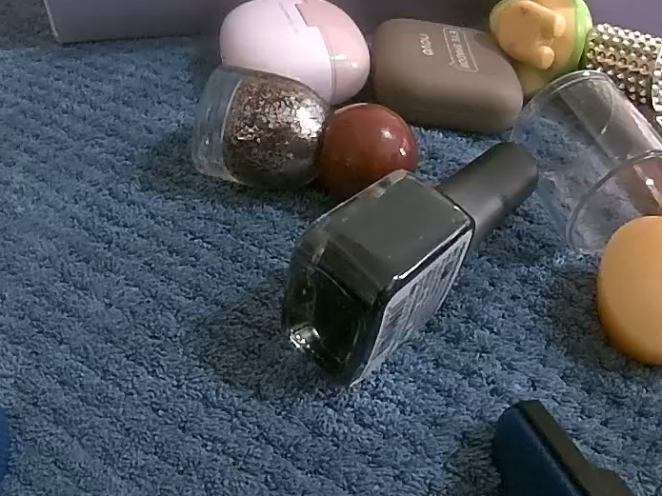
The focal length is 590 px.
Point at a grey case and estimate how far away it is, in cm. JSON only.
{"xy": [445, 75], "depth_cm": 16.9}
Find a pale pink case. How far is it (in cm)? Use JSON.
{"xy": [292, 42], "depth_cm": 17.2}
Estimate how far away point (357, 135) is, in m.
0.143
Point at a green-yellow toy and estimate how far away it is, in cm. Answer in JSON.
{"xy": [540, 18], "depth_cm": 16.8}
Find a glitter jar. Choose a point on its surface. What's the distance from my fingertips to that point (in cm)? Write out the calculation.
Where the fingertips would meet: pixel (247, 393), depth ~ 13.1 cm
Glitter jar: pixel (264, 128), depth ~ 14.4 cm
Ahead = object depth - fingertip depth = 14.4 - 13.1 = 1.3 cm
Right of the fingertips ~ 0.4 cm
Down from the fingertips ~ -6.2 cm
Total distance = sqrt(ahead**2 + right**2 + down**2) = sqrt(1.3**2 + 0.4**2 + (-6.2)**2) = 6.3 cm
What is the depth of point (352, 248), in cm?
10.2
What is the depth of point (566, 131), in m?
0.135
